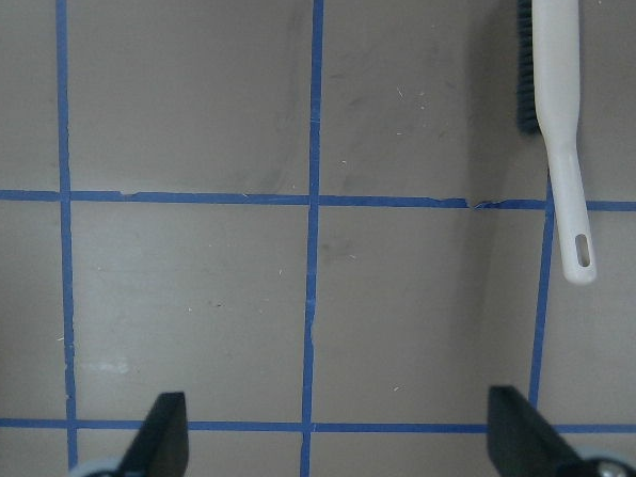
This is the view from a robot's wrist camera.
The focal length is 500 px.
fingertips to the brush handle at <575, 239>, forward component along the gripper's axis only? The brush handle at <575, 239> is 0.263 metres ahead.
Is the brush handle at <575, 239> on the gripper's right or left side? Right, no doubt.
